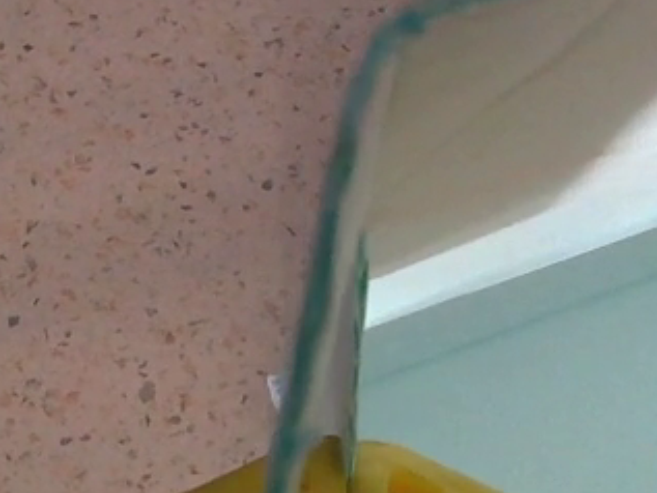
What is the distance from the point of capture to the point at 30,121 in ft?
0.73

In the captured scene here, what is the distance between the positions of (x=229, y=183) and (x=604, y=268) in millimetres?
102

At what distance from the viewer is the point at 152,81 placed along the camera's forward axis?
227 mm

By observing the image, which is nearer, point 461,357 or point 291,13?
point 461,357

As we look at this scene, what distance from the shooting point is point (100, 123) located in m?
0.22

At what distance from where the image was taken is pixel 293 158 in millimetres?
225

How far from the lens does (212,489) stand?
7.9 cm

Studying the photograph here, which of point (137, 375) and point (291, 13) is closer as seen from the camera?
point (137, 375)

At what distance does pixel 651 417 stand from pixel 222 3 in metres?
0.17

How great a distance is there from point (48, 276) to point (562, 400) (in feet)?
0.45

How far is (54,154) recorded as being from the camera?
22.0cm

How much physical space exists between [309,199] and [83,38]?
8.1cm

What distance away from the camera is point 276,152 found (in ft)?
0.74

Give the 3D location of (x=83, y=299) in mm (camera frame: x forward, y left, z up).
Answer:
(211, 63, -13)

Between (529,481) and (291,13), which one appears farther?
(291,13)

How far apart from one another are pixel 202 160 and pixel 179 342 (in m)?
0.05

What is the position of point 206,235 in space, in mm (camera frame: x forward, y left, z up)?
(217, 33, 3)

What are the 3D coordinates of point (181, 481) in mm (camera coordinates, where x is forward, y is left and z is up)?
(201, 36, -57)

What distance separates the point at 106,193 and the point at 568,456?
0.453 feet

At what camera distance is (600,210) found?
156 mm

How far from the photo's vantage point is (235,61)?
23.1cm
